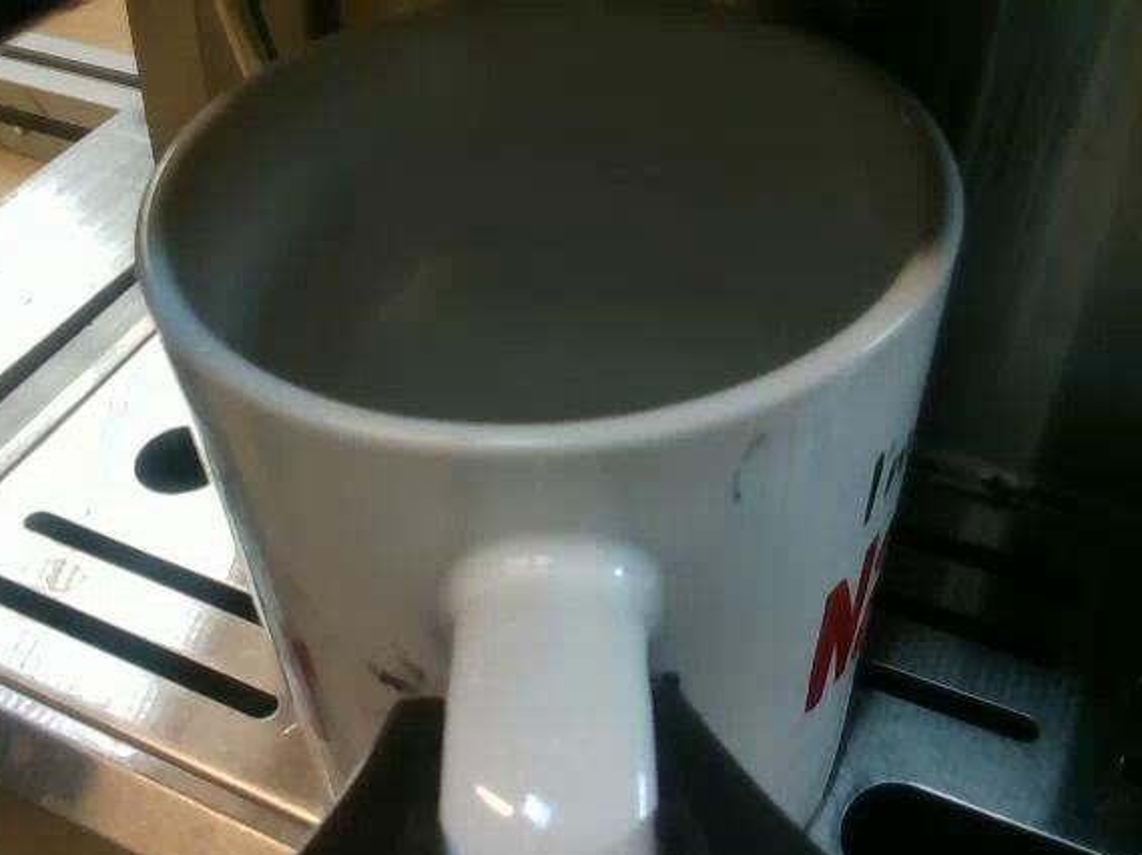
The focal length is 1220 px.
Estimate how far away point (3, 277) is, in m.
0.300
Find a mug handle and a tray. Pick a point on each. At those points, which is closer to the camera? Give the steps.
Mug handle: pixel (550, 683), depth ≈ 9.8 cm
Tray: pixel (59, 502), depth ≈ 24.3 cm
Comparison: 9.8 < 24.3
Answer: mug handle
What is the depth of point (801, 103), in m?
0.146
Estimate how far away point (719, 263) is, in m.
0.164
